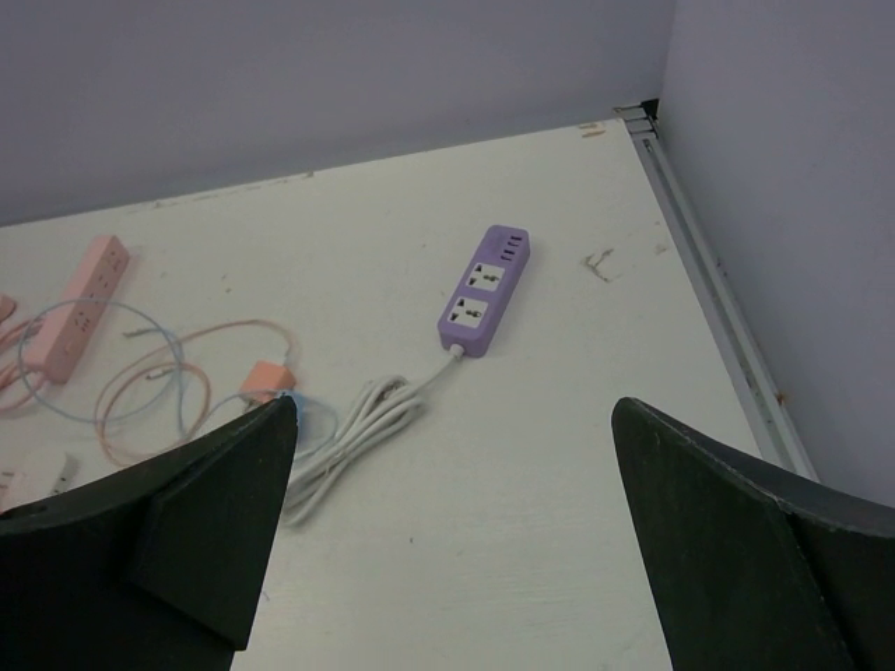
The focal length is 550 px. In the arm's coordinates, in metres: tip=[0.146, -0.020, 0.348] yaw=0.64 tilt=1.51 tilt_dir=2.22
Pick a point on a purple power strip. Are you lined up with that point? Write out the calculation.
Purple power strip: at (467, 325)
Where the gripper would land if lowered straight down: (528, 625)
Offset right in the picture ≈ -0.038 m
Offset up in the picture ≈ 0.267 m
Picture right, in the arm's axes = (cos(yaw), sin(yaw)) = (cos(0.64), sin(0.64)) = (0.802, 0.597)
Picture up, in the arm's axes = (-sin(yaw), cos(yaw)) = (-0.597, 0.802)
Move = offset right × picture right + offset up × picture up = -0.038 × (0.802, 0.597) + 0.267 × (-0.597, 0.802) = (-0.190, 0.191) m
Target = tip + move = (0.146, -0.020) + (-0.190, 0.191) = (-0.044, 0.171) m
Distance to move = √((-0.190)² + 0.191²) = 0.269 m
Lined up (within 0.02 m)? 0.269 ≥ 0.02, so no
